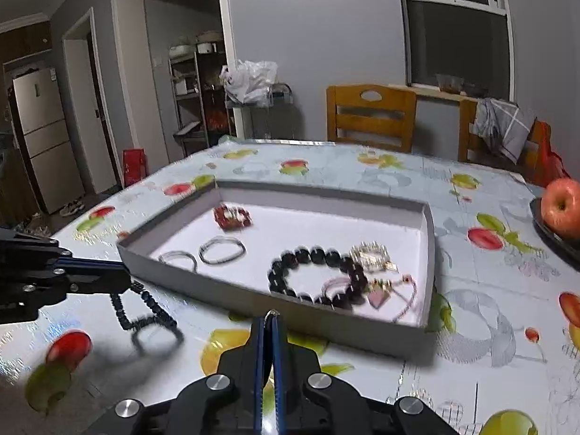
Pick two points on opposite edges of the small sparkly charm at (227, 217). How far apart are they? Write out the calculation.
True size ≈ 4.1 cm
Endpoints: (215, 220), (248, 213)
Size in the image = √((248 − 215)² + (220 − 213)²) = 34 px
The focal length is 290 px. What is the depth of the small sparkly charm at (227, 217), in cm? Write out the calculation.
Depth = focal length × true size ÷ size in the image = 290 × 4.1 ÷ 34 = 35.0 cm
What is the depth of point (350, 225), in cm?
33.2
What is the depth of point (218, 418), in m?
0.069
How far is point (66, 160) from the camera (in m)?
2.766
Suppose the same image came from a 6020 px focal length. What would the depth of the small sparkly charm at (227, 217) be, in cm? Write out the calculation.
Depth = focal length × true size ÷ size in the image = 6020 × 4.1 ÷ 34 = 725.9 cm
